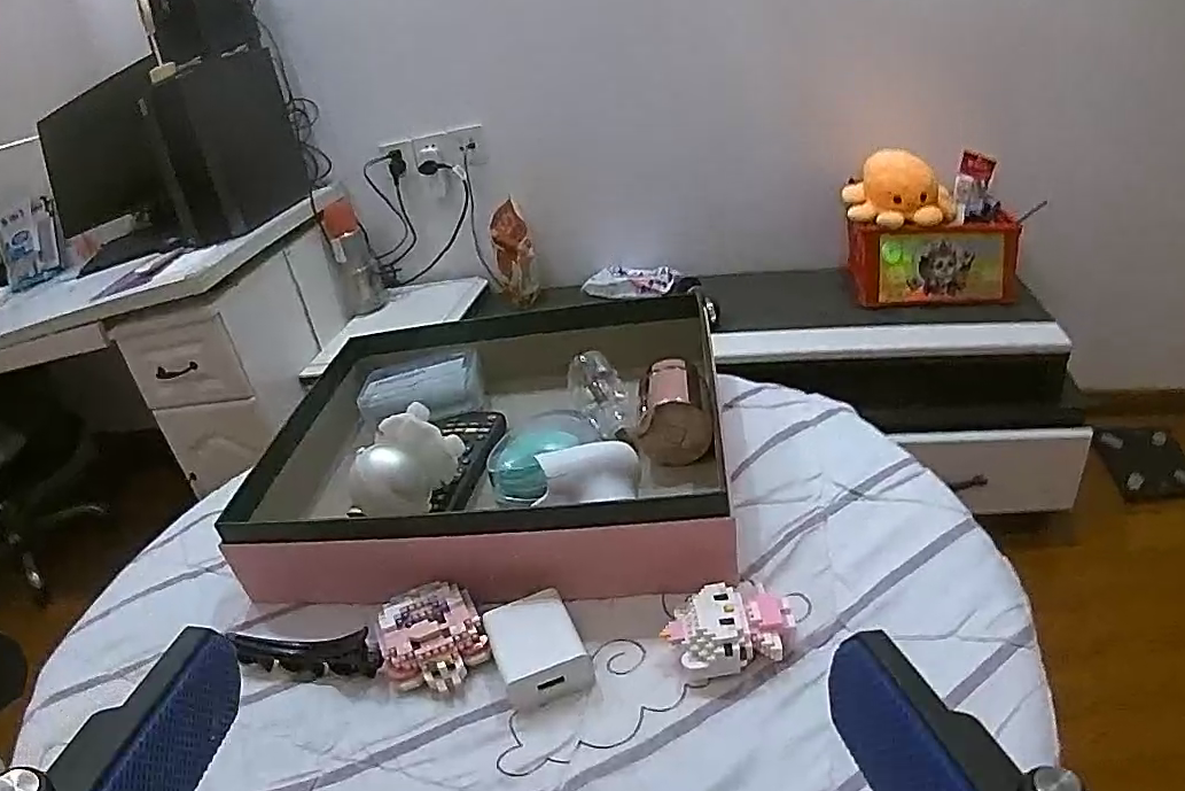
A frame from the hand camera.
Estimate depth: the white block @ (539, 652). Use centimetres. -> 30.2 centimetres
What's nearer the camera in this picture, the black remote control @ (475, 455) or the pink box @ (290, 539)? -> the pink box
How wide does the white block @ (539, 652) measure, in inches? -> 1.5 inches
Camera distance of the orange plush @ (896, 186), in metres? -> 1.062 metres
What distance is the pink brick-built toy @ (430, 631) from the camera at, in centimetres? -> 32.2 centimetres
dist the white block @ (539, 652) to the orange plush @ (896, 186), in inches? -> 44.3 inches
